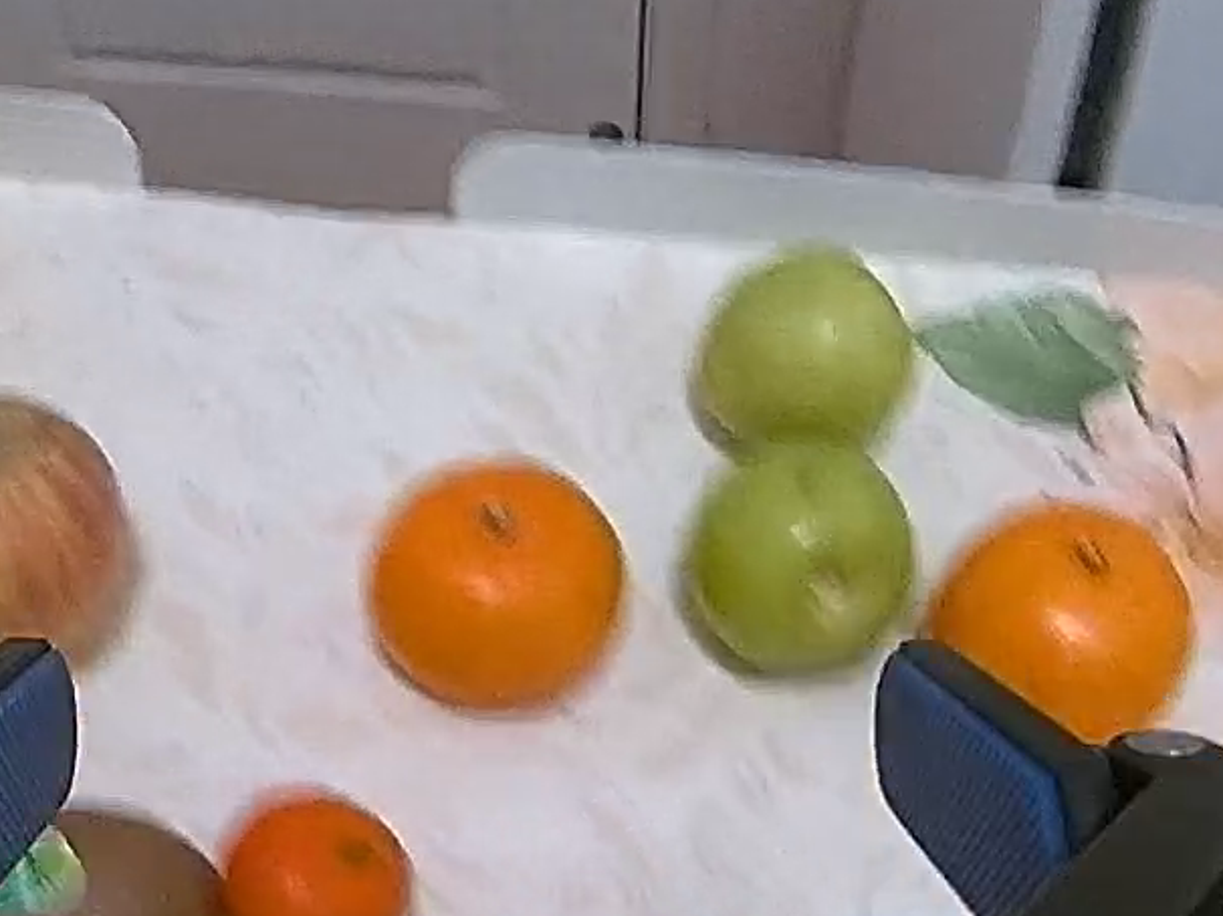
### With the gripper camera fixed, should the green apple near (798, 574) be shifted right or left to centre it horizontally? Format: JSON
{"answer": "left"}

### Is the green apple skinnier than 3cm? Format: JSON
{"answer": false}

